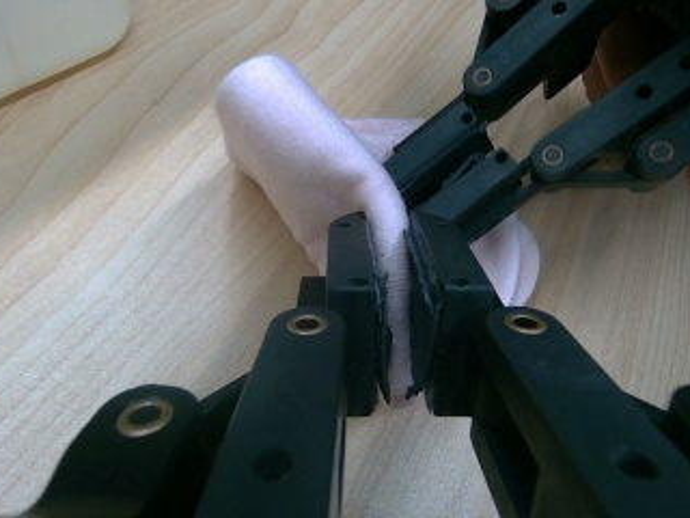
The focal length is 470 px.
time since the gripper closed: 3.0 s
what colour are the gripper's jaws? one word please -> black
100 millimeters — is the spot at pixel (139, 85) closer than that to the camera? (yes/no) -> no
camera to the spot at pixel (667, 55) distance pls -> 103 millimeters
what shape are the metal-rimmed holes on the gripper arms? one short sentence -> they're round, like small rings.
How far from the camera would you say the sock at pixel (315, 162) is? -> 101 millimeters
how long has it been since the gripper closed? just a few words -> 3.0 seconds
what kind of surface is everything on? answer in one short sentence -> it's a light surface with a wood grain pattern.
